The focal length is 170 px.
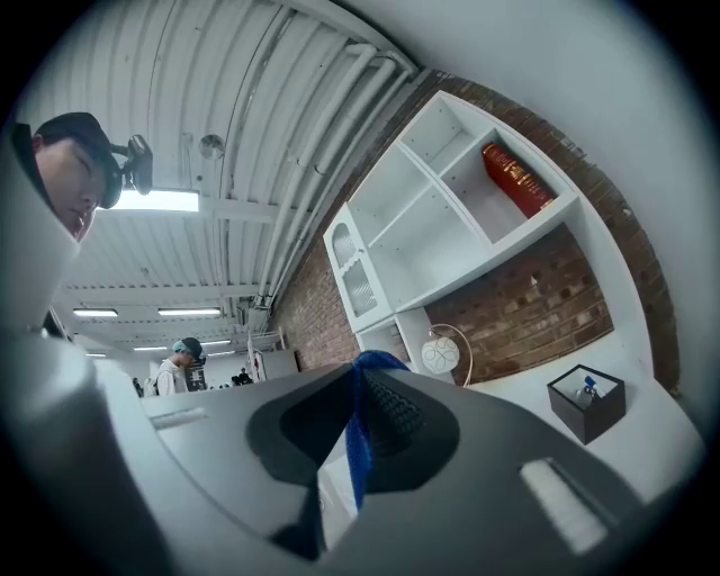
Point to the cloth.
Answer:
(354, 450)

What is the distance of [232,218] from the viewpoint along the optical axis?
148.3 centimetres

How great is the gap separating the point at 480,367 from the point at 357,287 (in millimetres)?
719

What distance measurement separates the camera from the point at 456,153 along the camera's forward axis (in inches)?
25.02

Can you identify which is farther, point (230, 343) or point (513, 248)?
point (230, 343)

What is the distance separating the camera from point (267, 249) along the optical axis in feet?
7.685

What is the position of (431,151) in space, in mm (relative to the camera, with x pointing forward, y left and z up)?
(681, -359, 662)

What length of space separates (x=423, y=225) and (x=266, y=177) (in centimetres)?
163.7

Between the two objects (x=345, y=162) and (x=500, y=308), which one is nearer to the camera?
(x=500, y=308)

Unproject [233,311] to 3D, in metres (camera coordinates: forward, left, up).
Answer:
(3.399, 2.910, -0.619)

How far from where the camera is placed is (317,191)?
1453 millimetres

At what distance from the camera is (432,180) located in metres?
0.520

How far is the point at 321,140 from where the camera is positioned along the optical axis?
1.039 m

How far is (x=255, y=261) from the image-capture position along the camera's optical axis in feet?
8.161

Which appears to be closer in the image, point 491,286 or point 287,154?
point 491,286

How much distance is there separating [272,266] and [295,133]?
1653 millimetres

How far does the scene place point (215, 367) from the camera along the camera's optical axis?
12.573 feet

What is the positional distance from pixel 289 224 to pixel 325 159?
80.6cm
